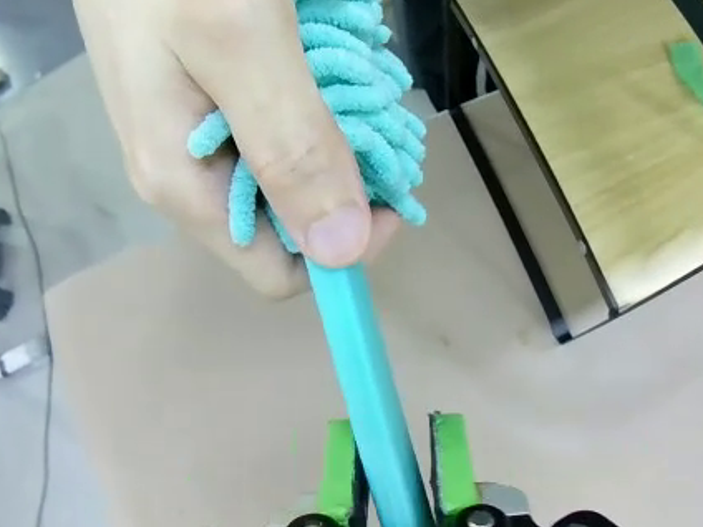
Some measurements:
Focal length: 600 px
The segment joining the fluffy duster located at (325, 20) and the surface at (506, 256) has a length of 33.0 centimetres.
Relative to the camera, the fluffy duster located at (325, 20) sits at a depth of 14.0 centimetres.
From where the picture was taken, the surface at (111, 163) is about 158.6 centimetres away.
Looking at the surface at (126, 27) and the surface at (506, 256), the one further back is the surface at (506, 256).
The z-distance from the camera to the surface at (698, 90) is 28.1 centimetres.
The 3D distance between the surface at (111, 163) and the surface at (153, 186) comes to 160.2 centimetres.
Comparing the surface at (516, 469) with the surface at (153, 186), the object at greater depth is the surface at (516, 469).
